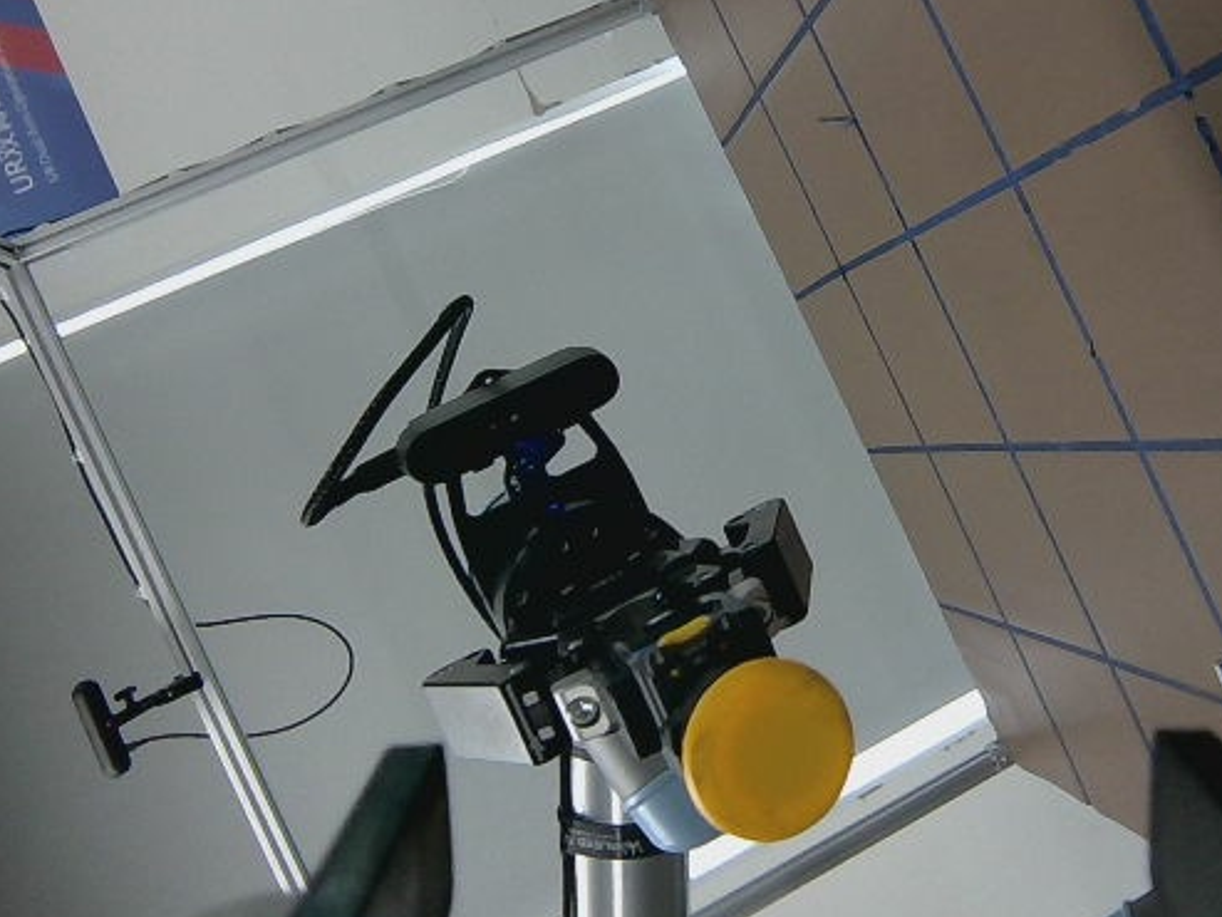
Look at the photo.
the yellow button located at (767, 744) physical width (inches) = 1.3
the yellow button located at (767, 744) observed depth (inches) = 9.5
